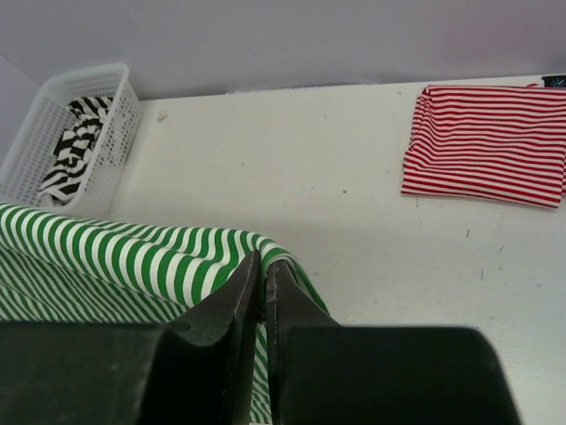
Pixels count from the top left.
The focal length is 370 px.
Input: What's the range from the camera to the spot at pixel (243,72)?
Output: I'd estimate 719 mm.
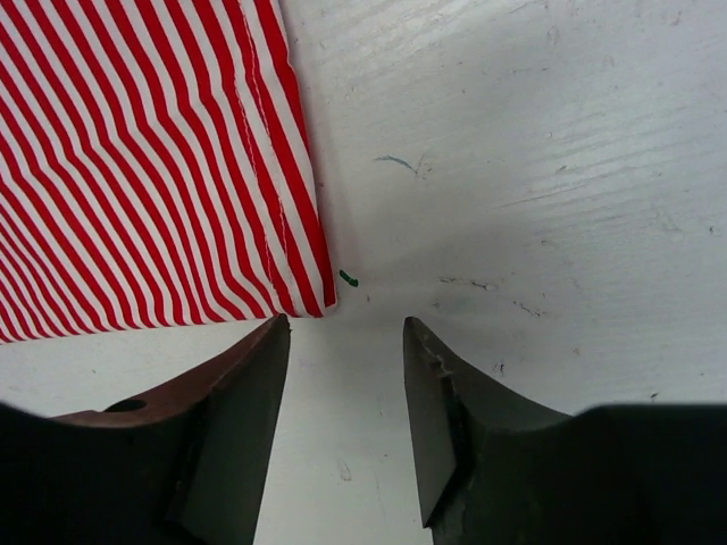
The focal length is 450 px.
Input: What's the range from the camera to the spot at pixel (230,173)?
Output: I'd estimate 151 mm.
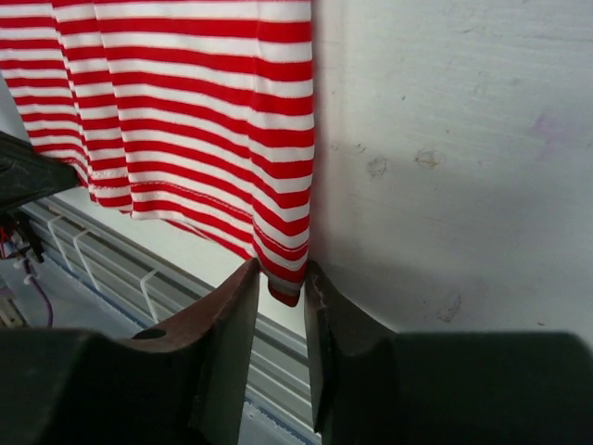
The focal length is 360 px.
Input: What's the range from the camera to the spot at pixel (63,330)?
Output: I'd estimate 34 mm.
